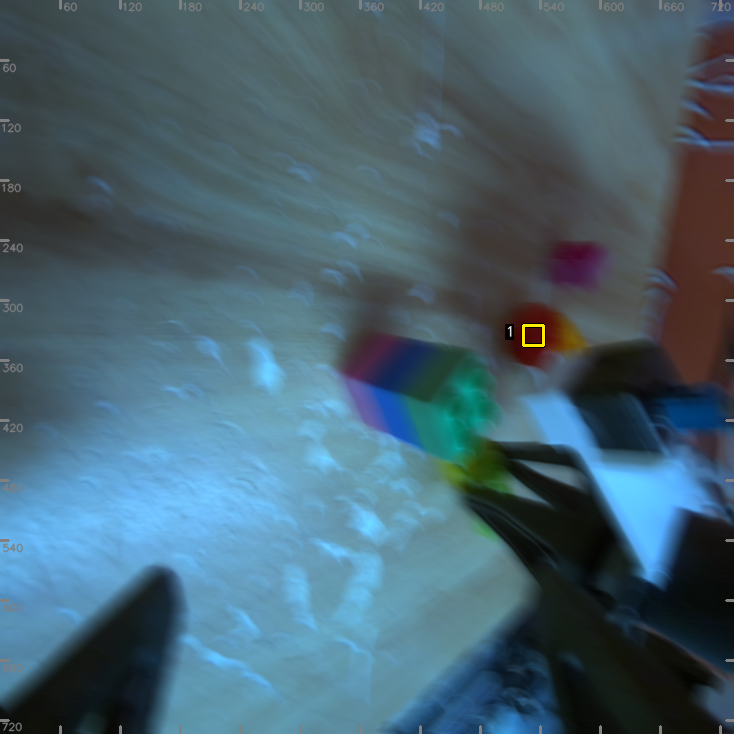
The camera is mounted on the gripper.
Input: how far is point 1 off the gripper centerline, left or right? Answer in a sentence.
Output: To be in line with point 1, the fingertips should slide 12.5 centimeters right.
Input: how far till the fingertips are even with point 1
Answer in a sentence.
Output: Only counting the approach direction, point 1 is forward of the fingertip plane by 19.7 centimeters.
